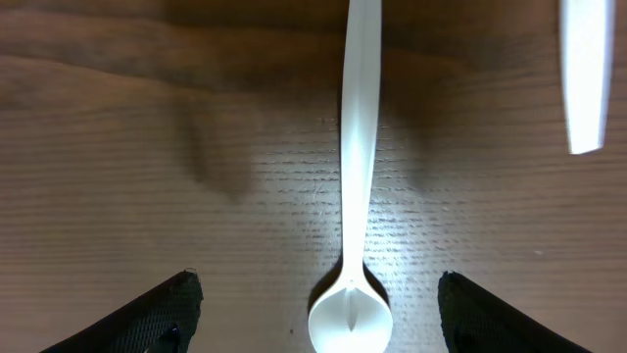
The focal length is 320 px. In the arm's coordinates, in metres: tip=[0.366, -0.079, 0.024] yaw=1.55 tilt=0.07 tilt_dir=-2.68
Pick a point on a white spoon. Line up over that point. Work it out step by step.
White spoon: pixel (349, 314)
Spot straight below the gripper: (316, 228)
Offset right in the image ~ 0.015 m
Offset up in the image ~ -0.037 m
Image right, in the arm's axes = (cos(yaw), sin(yaw)) = (cos(1.55), sin(1.55)) = (0.021, 1.000)
Image up, in the arm's axes = (-sin(yaw), cos(yaw)) = (-1.000, 0.021)
Move = offset right * image right + offset up * image up = 0.015 * (0.021, 1.000) + (-0.037) * (-1.000, 0.021) = (0.037, 0.014) m
Goal = tip + move = (0.366, -0.079) + (0.037, 0.014) = (0.403, -0.065) m
Distance to move = sqrt(0.037**2 + 0.014**2) = 0.040 m
Already lined up (within 0.02 m)? 0.040 >= 0.02, so no
